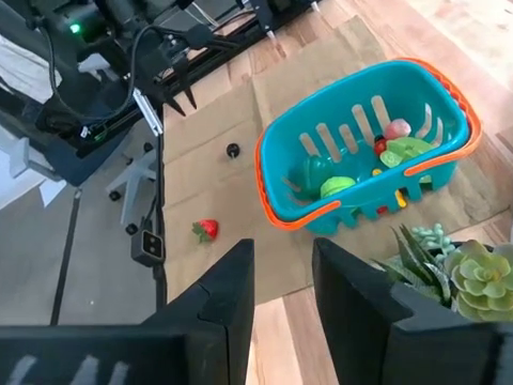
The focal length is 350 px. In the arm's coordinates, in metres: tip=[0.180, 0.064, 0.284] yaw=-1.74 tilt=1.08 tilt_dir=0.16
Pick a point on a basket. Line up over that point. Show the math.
Basket: at (329, 127)
Going straight down, the gripper lands at: (433, 378)
Offset right in the image ≈ -0.043 m
Offset up in the image ≈ 0.304 m
Image right, in the arm's axes = (cos(yaw), sin(yaw)) = (cos(-1.74), sin(-1.74)) = (-0.168, -0.986)
Image up, in the arm's axes = (-sin(yaw), cos(yaw)) = (0.986, -0.168)
Move = offset right * image right + offset up * image up = -0.043 * (-0.168, -0.986) + 0.304 * (0.986, -0.168) = (0.307, -0.009) m
Goal = tip + move = (0.180, 0.064) + (0.307, -0.009) = (0.487, 0.055) m
Length of the move = sqrt(0.307^2 + (-0.009)^2) = 0.307 m
Lined up to begin with (within 0.02 m)? 0.307 >= 0.02, so no
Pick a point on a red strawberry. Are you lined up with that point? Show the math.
Red strawberry: at (206, 228)
Going straight down, the gripper lands at: (433, 378)
Offset right in the image ≈ -0.262 m
Offset up in the image ≈ 0.221 m
Image right, in the arm's axes = (cos(yaw), sin(yaw)) = (cos(-1.74), sin(-1.74)) = (-0.168, -0.986)
Image up, in the arm's axes = (-sin(yaw), cos(yaw)) = (0.986, -0.168)
Move = offset right * image right + offset up * image up = -0.262 * (-0.168, -0.986) + 0.221 * (0.986, -0.168) = (0.262, 0.221) m
Goal = tip + move = (0.180, 0.064) + (0.262, 0.221) = (0.442, 0.285) m
Length of the move = sqrt(0.262^2 + 0.221^2) = 0.343 m
Lined up (within 0.02 m)? 0.343 >= 0.02, so no
